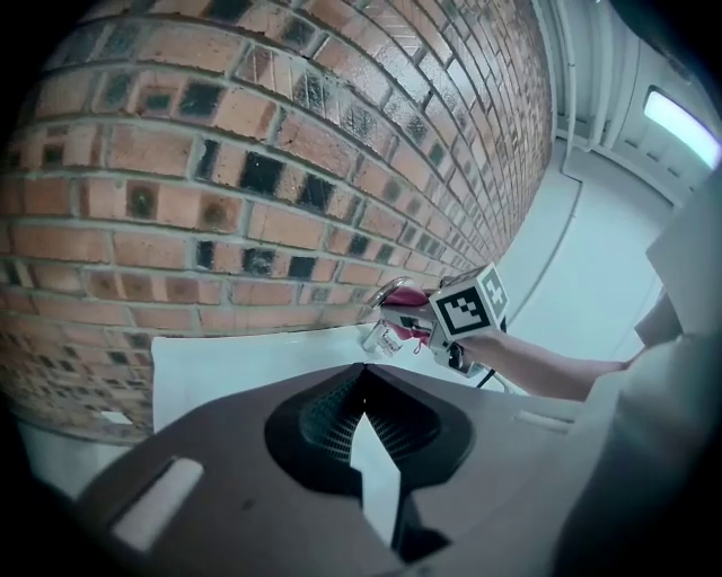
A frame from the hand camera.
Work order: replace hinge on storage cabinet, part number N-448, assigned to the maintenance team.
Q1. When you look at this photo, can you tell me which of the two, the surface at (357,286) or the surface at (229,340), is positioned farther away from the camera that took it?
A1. The surface at (357,286) is farther.

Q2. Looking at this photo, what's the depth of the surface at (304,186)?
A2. It's about 201 millimetres away.

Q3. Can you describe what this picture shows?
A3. A fisheye view from a gripper shows a brick wall, a white surface beside it, and a person's arm holding another device with black-and-white square markers near something pink.

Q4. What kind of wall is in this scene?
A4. The wall is made of reddish-brown bricks, some of them with dark patches.

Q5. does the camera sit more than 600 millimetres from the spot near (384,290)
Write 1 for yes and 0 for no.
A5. 0

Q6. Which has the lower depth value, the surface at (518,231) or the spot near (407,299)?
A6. The nearer one is the spot near (407,299).

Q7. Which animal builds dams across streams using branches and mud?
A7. The beaver

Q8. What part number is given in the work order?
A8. The part number is N-448.

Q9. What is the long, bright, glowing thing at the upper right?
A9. It is a light fixture that is switched on.

